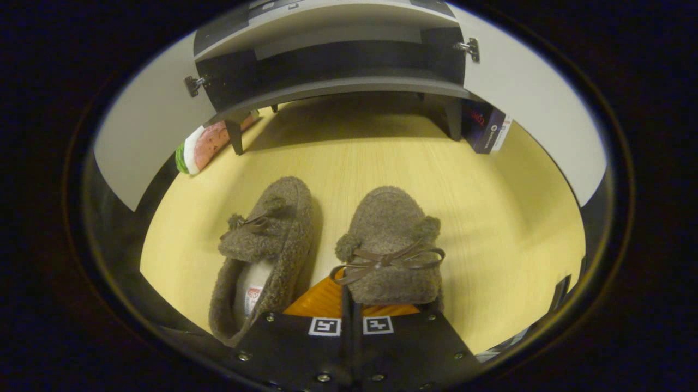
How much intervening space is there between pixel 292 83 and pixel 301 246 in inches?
13.14

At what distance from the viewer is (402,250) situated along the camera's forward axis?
0.111 meters

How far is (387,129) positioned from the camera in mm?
316

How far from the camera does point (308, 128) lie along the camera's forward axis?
13.95 inches

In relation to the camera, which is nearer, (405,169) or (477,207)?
(477,207)

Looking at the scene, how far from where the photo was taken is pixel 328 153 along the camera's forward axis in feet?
0.942

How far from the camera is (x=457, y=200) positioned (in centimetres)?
20.4

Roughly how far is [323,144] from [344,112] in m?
0.154

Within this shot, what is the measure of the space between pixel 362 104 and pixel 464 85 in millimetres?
294

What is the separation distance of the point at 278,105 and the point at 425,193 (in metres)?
0.602

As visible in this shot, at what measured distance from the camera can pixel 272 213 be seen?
0.139 metres

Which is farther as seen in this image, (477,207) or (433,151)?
(433,151)

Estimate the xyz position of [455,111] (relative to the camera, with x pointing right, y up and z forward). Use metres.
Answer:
(0.184, 0.174, 0.232)

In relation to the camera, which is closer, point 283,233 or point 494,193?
point 283,233

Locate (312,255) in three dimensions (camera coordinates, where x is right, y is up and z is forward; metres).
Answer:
(-0.042, -0.071, 0.183)

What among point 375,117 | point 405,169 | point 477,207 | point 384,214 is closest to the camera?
point 384,214

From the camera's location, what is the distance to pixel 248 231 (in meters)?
0.123

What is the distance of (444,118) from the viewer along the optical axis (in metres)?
0.340

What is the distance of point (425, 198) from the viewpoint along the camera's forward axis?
8.33 inches

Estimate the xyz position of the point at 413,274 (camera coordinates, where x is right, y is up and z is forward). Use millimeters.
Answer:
(40, -54, 97)

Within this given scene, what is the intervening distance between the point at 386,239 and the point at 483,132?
0.279m

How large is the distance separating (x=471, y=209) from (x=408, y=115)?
289 mm

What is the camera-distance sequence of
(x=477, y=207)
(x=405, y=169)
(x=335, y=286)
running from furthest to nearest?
(x=405, y=169) > (x=477, y=207) > (x=335, y=286)
